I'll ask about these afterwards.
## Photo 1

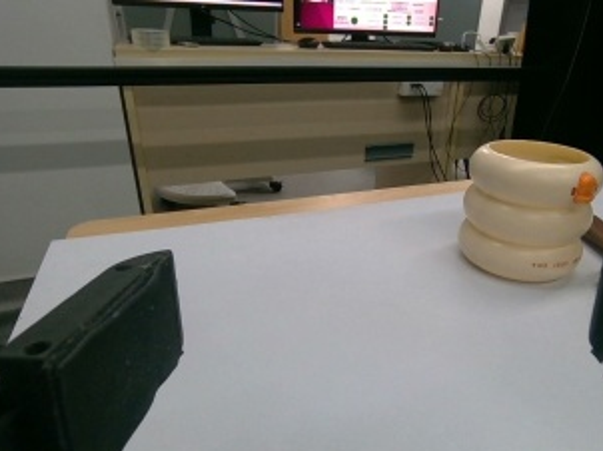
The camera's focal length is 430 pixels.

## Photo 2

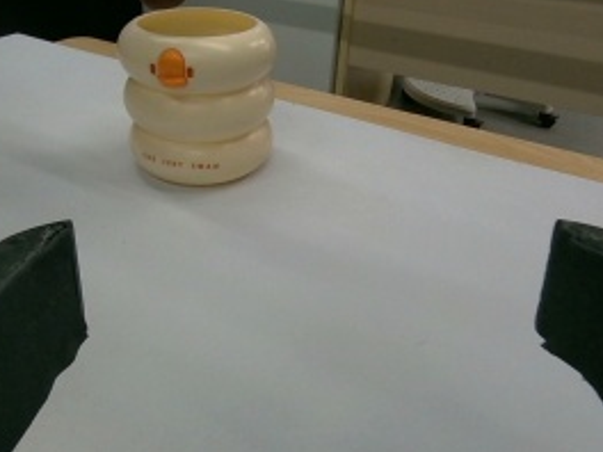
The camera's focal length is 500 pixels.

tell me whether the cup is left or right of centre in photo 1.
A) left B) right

B)

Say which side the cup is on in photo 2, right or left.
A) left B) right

A)

